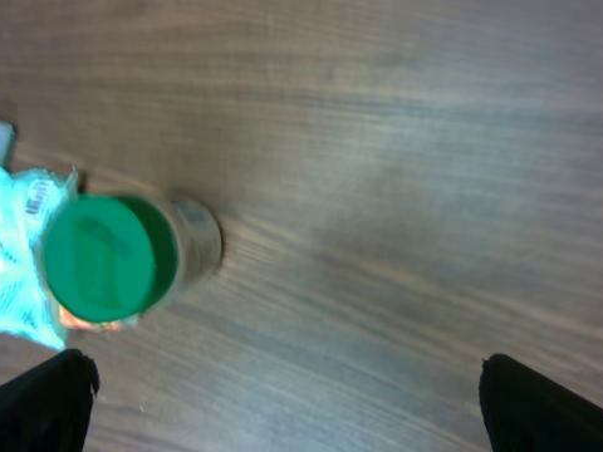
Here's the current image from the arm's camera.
Side to side, the width of the green cap @ (111, 252) is about 69 millimeters.
